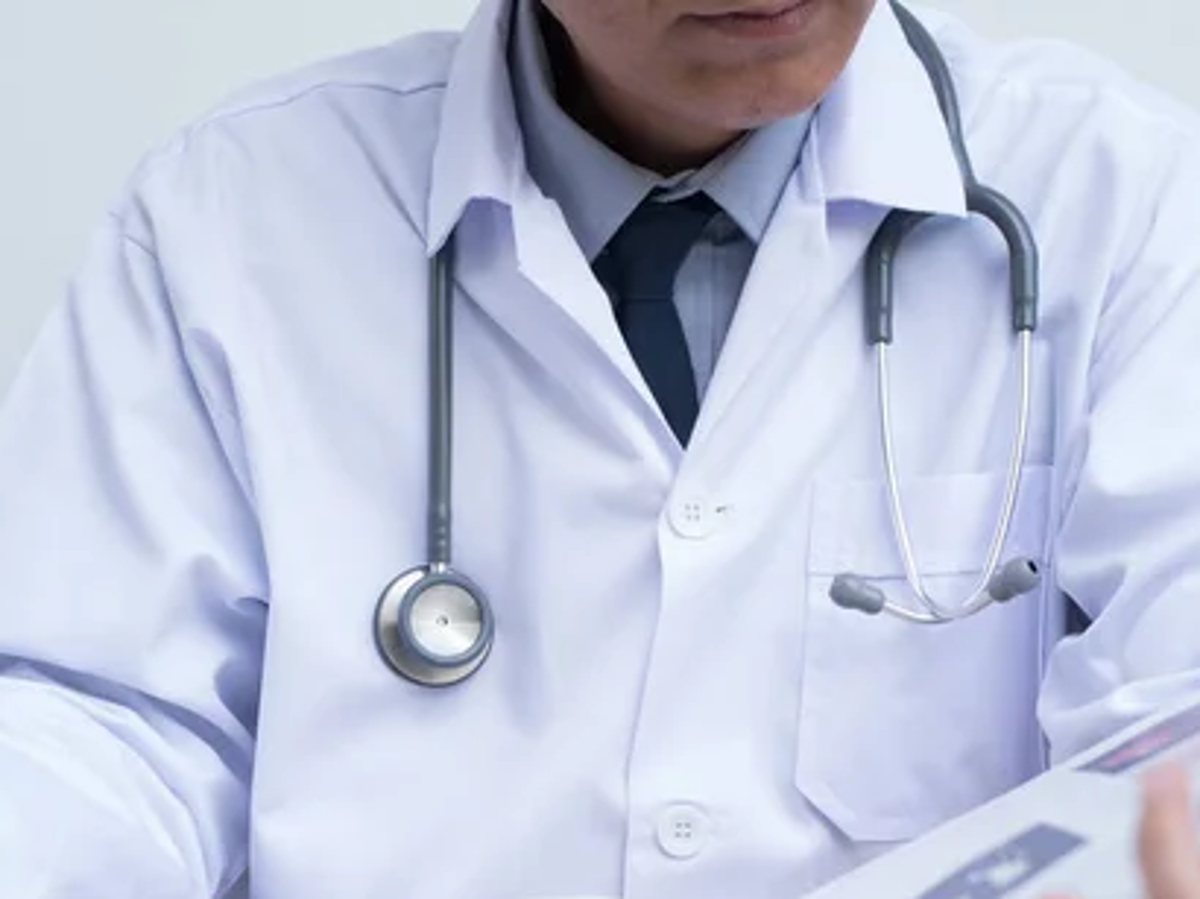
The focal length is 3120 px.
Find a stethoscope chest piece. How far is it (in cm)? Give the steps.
Pixel: (434, 628)
Edge pixels: (384, 590), (481, 666)
Apparent size = sqrt((481 - 384)**2 + (666 - 590)**2) = 123 px
Physical size ~ 4.7 cm
Depth = focal length * physical size / apparent size = 3120 * 4.7 / 123 = 119.2 cm
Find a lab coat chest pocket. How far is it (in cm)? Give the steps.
Pixel: (920, 677)
Edge pixels: (891, 841), (946, 475)
Apparent size = sqrt((946 - 891)**2 + (841 - 475)**2) = 370 px
Physical size ~ 14.3 cm
Depth = focal length * physical size / apparent size = 3120 * 14.3 / 370 = 120.6 cm
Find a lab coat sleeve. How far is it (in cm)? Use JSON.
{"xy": [98, 616], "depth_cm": 117.5}
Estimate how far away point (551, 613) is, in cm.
120.7
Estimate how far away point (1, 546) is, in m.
1.190
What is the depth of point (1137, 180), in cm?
122.7
